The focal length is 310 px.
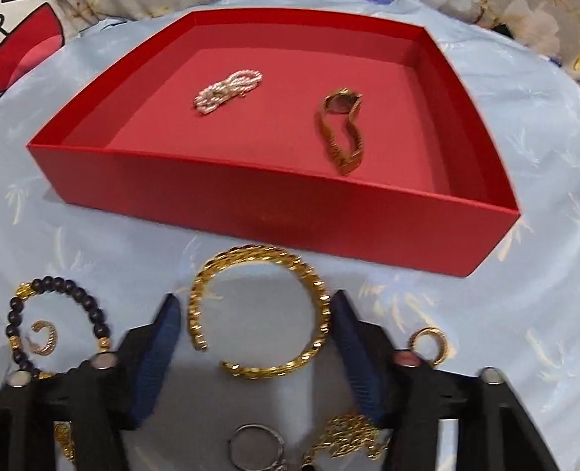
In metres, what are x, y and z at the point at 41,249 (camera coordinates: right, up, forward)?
(-0.144, -0.010, 0.138)

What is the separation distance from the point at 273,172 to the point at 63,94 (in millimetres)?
315

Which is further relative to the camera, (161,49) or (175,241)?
(161,49)

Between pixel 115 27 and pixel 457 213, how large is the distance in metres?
0.538

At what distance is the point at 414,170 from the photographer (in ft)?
0.585

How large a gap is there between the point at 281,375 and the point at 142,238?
0.096 m

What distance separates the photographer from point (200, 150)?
18.6 cm

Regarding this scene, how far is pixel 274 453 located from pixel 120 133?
22.6cm

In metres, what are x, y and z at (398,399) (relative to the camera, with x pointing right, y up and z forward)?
(0.029, -0.042, 0.068)

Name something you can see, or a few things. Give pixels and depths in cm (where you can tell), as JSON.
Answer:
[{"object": "pearl strand", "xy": [228, 90]}, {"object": "gold watch", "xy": [341, 133], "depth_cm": 19.5}, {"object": "red box", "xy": [254, 208], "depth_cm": 12.7}]

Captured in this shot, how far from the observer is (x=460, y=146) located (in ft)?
0.527

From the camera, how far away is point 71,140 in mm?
151

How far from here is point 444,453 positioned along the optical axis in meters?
0.089

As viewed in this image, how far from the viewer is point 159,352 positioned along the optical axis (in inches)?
3.42

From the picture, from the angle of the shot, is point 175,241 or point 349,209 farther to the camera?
point 175,241

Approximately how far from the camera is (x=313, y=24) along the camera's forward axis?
25.5cm

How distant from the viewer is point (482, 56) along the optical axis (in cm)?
26.6

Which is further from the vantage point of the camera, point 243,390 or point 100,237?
point 100,237
